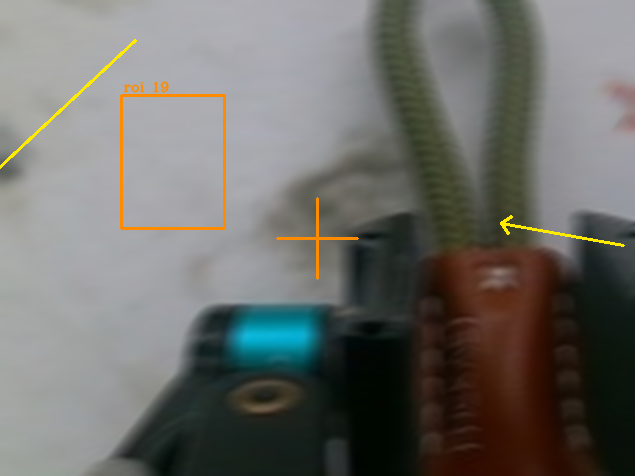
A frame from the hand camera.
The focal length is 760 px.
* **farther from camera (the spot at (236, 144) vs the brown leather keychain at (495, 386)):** The spot at (236, 144)
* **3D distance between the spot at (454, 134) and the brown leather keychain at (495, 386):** 0.060 m
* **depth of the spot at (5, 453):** 0.117 m
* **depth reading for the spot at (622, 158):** 0.126 m
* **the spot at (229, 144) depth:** 0.139 m
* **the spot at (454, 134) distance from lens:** 0.134 m
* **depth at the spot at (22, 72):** 0.153 m
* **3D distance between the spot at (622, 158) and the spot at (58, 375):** 0.098 m
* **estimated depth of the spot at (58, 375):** 0.121 m
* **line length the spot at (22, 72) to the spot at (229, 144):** 0.044 m
